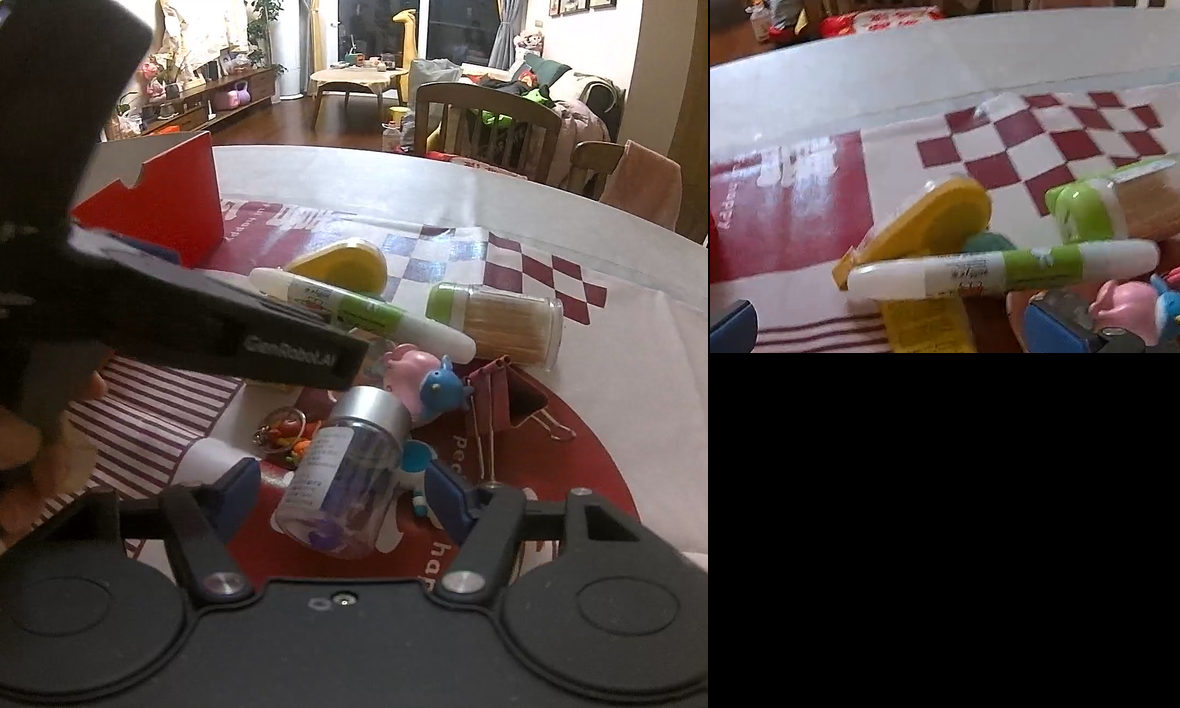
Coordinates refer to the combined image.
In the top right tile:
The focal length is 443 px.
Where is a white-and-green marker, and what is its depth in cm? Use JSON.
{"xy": [1005, 271], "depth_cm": 17.8}
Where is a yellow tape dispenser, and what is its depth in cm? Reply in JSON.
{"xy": [924, 224], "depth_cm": 21.5}
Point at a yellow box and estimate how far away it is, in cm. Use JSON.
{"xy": [937, 349], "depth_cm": 17.2}
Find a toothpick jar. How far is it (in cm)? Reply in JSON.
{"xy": [1136, 200], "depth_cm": 19.6}
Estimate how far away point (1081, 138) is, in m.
0.291
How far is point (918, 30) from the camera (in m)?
0.487
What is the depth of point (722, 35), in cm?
275.9
